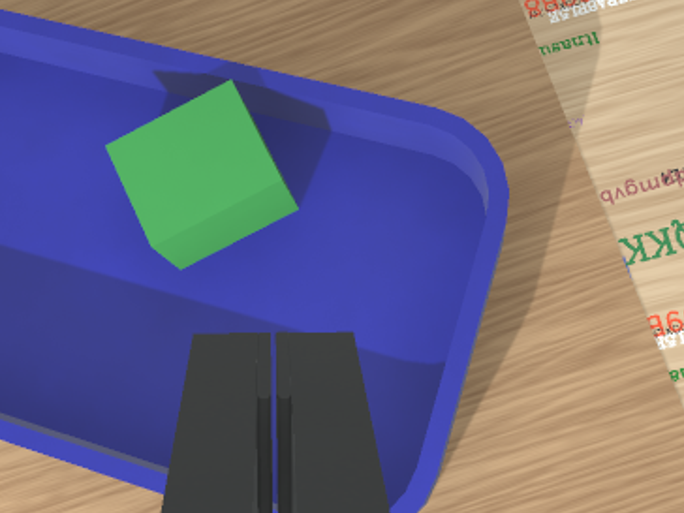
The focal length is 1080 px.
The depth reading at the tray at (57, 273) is 0.487 m.
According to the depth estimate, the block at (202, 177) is 0.438 m from the camera.
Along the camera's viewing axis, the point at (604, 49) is 0.485 m out.
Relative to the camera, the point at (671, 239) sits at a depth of 0.464 m.
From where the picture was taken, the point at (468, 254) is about 0.468 m away.
